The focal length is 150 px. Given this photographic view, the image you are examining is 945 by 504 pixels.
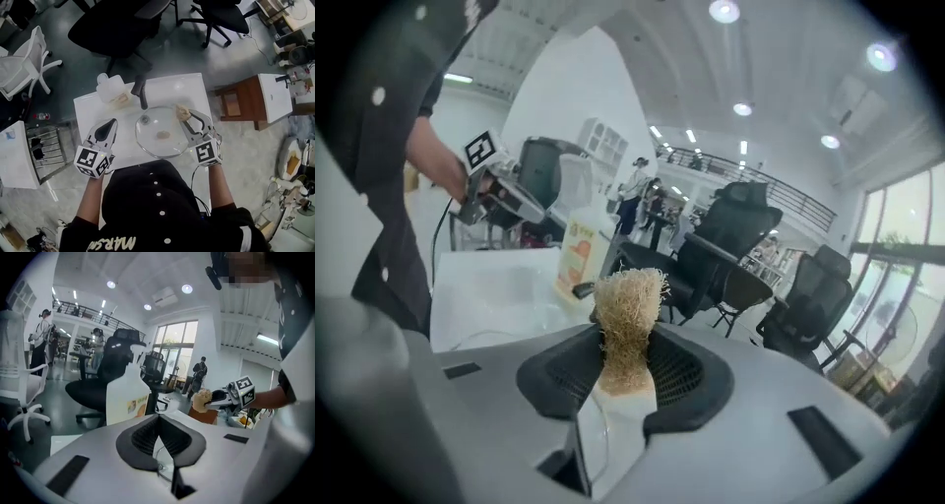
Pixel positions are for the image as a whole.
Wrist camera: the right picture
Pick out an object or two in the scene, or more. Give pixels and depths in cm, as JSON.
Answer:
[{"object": "loofah scrubber", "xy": [628, 315], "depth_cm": 8.6}]

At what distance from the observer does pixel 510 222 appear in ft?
0.749

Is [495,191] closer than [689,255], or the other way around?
[495,191]

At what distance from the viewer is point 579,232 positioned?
1.012 ft

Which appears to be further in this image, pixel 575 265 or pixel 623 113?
pixel 623 113

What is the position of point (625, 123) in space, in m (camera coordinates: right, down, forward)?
(-0.076, -2.724, 2.648)

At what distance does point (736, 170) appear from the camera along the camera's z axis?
453.4cm

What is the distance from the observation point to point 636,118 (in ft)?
9.153

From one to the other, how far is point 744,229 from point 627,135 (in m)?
3.351

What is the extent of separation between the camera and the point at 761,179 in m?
3.918

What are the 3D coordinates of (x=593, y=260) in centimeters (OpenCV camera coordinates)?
(-7.5, 2.3, 31.2)

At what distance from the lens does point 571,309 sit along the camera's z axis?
370 millimetres

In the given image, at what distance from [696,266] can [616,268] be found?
0.517 metres

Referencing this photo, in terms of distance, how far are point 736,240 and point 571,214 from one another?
811 millimetres

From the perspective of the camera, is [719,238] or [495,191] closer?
[495,191]

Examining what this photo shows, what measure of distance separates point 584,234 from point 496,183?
0.610 ft

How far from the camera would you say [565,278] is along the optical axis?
0.349m

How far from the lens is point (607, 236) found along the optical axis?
0.987ft
